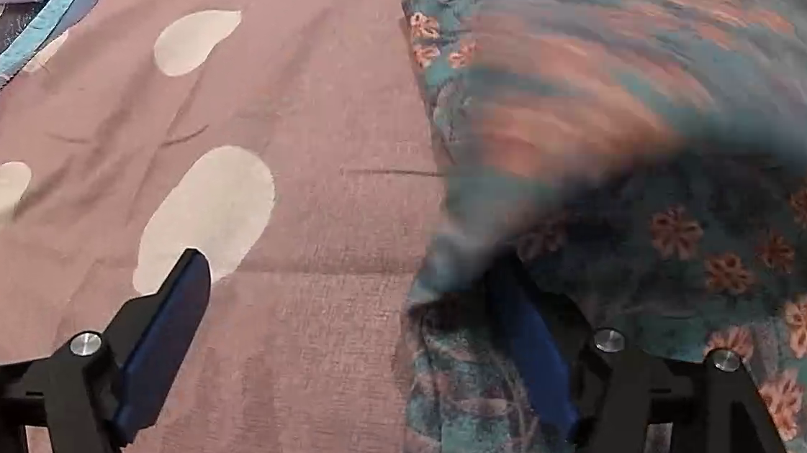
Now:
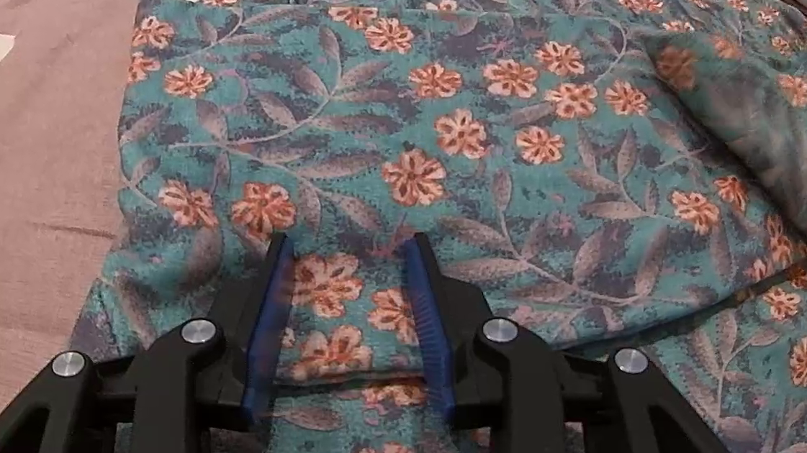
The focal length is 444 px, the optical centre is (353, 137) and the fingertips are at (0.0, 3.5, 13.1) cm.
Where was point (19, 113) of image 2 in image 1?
[291, 75]
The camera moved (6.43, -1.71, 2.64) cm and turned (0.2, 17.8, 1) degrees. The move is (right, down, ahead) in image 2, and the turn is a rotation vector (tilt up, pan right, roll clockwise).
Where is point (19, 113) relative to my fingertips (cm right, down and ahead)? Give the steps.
In image 1: (291, 75)
Lens distortion: too large to triangulate
Depth by eye ~ 17.0 cm
Right of the camera ~ -16.2 cm
Down from the camera ~ -1.2 cm
From the fingertips = (right, down, depth) - fingertips = (-16.2, -1.2, 17.0) - (0.0, 3.5, 13.1) = (-16.2, -4.7, 3.9) cm
Would closing now pinch that exact spot? no
